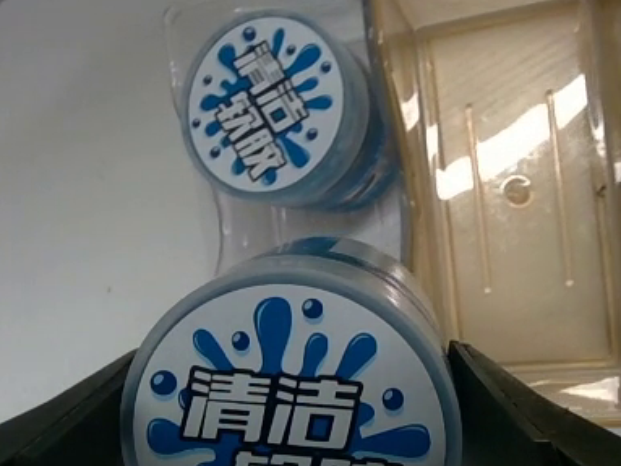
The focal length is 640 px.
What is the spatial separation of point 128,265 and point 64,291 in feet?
0.136

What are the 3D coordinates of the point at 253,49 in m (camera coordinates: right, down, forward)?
(-0.019, -0.061, 0.219)

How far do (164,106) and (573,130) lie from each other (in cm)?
18.6

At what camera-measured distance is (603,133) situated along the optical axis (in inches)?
9.88

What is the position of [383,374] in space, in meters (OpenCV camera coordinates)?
(0.012, 0.023, 0.104)

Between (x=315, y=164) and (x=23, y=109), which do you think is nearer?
(x=315, y=164)

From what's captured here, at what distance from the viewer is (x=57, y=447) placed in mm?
87

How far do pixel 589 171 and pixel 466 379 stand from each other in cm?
16.7

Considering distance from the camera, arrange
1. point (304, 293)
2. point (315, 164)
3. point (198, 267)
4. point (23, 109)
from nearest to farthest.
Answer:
1. point (304, 293)
2. point (315, 164)
3. point (198, 267)
4. point (23, 109)

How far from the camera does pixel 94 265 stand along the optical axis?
32.6 centimetres

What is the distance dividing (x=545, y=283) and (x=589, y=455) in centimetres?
18.9

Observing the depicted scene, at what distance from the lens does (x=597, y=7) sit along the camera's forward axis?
24.2 centimetres

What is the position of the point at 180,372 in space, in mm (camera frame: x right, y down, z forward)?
(-22, 24, 108)

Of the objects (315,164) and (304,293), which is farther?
(315,164)

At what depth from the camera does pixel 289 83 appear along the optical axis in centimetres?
21.3

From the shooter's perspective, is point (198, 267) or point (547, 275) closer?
point (547, 275)

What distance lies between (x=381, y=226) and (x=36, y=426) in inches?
7.91

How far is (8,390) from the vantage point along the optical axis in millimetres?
342

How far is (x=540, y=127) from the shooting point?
0.849ft

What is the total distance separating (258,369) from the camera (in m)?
0.106

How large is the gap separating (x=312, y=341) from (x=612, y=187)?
0.189 m

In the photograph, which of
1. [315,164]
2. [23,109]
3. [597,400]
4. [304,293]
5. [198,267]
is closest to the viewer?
[304,293]

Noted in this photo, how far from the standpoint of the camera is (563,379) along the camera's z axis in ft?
0.832
